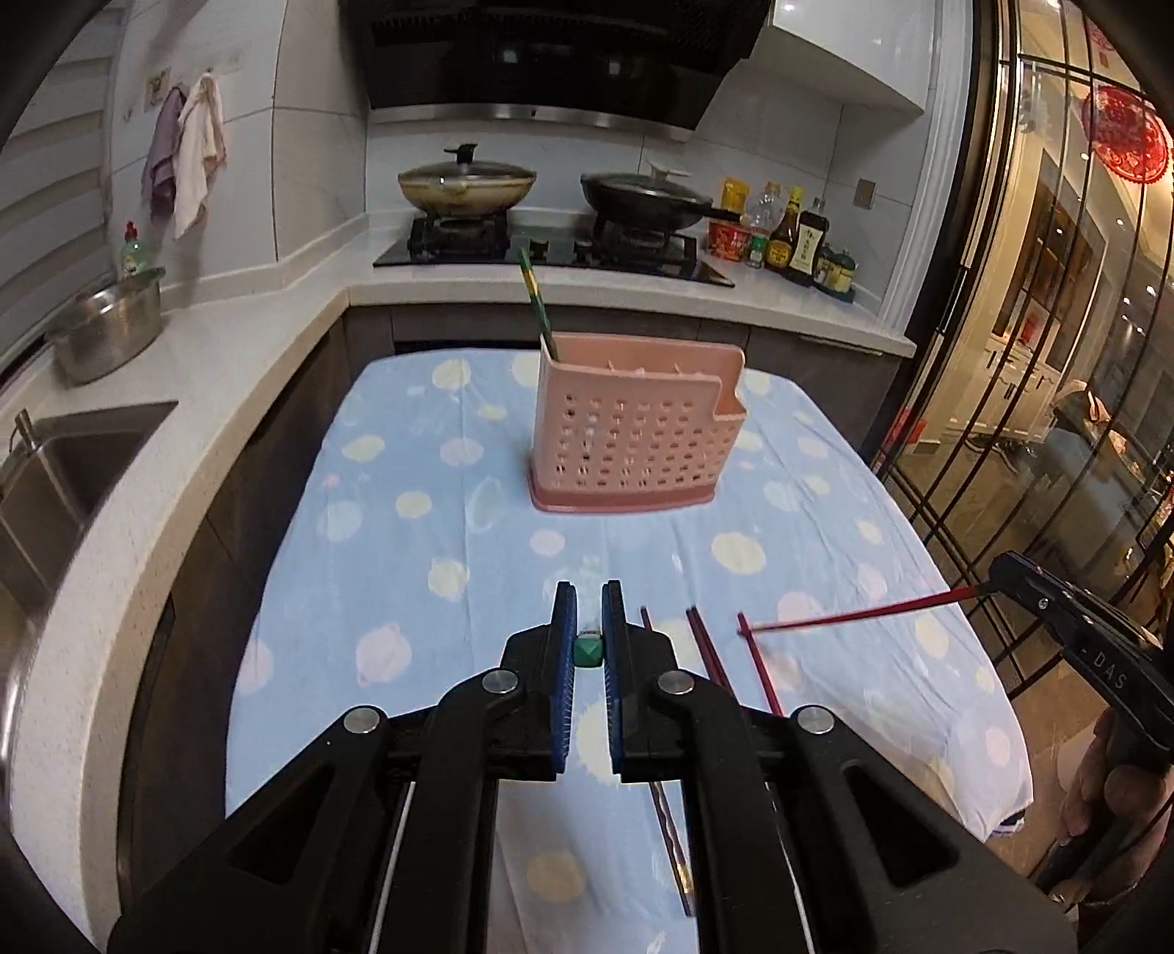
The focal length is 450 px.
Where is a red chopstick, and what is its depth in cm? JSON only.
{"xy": [743, 627], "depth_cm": 33.4}
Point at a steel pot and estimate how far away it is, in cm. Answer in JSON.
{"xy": [458, 190], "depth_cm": 74.9}
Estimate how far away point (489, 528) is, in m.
0.378
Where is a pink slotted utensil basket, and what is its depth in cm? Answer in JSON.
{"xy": [637, 425], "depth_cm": 35.6}
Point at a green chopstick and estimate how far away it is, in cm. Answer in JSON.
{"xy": [536, 296], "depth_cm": 33.4}
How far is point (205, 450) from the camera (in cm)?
30.9
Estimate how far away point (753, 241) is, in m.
1.119
